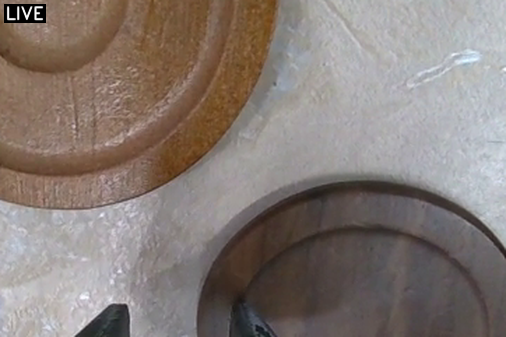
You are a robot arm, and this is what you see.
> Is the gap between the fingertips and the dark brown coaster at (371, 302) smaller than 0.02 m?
No
